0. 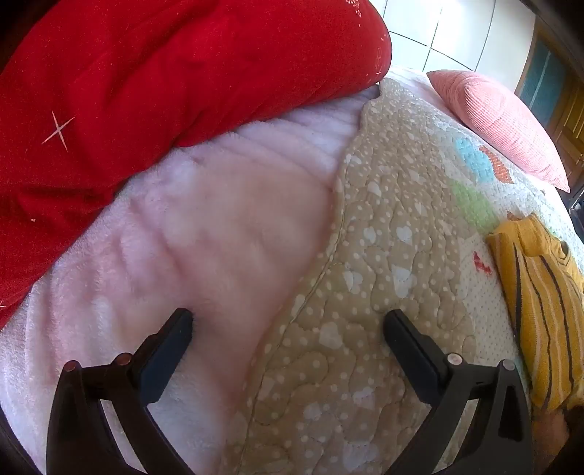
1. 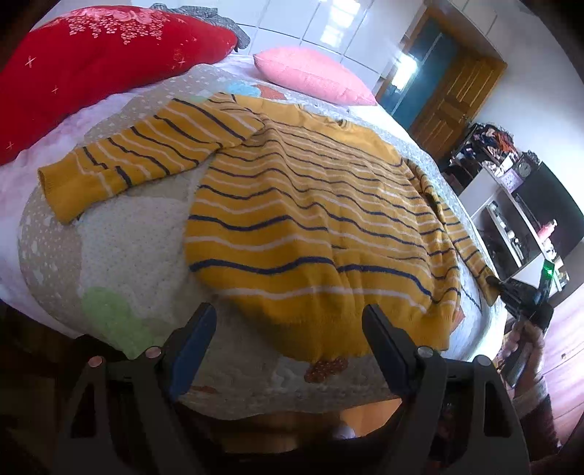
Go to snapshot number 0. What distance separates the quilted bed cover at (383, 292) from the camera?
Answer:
105 millimetres
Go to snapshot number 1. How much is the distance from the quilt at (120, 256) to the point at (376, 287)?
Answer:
214 millimetres
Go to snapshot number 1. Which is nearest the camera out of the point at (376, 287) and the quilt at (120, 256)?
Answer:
the quilt at (120, 256)
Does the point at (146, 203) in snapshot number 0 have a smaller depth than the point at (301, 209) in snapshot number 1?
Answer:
yes
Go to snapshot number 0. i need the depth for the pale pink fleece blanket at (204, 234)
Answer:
124 millimetres
